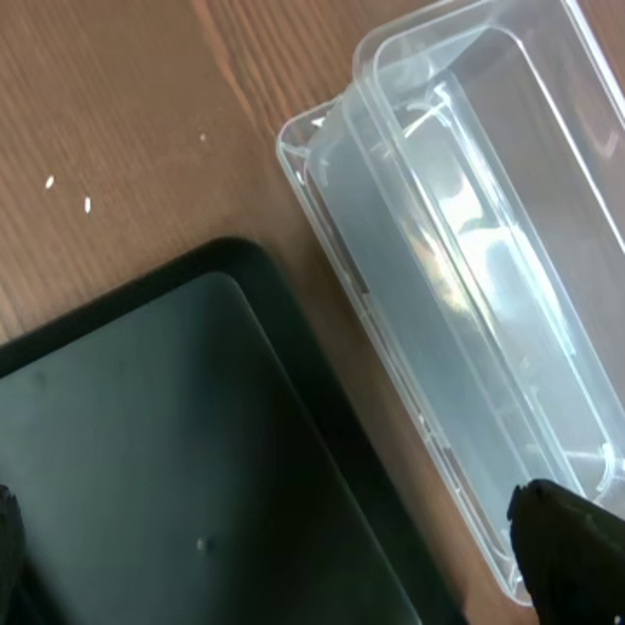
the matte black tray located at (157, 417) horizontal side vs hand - Left.
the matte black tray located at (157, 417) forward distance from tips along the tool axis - 0.17 m.
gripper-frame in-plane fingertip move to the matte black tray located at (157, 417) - Left: 0.05 m, then down: 0.10 m.
